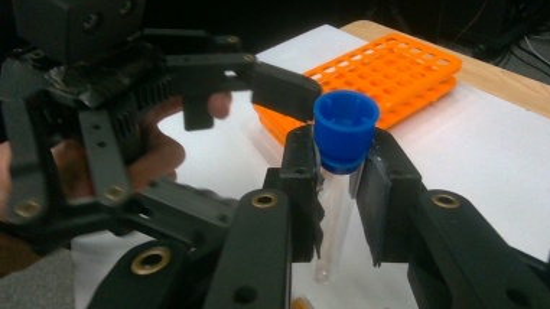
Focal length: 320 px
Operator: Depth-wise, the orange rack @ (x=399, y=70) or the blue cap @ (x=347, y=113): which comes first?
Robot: Pretty sure it's the blue cap.
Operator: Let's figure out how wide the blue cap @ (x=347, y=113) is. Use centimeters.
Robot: 1.5 cm or so.
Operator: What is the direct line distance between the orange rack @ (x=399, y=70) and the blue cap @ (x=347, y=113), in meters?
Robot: It comes to 0.327 m.
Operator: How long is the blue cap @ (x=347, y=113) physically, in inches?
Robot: close to 0.9 in
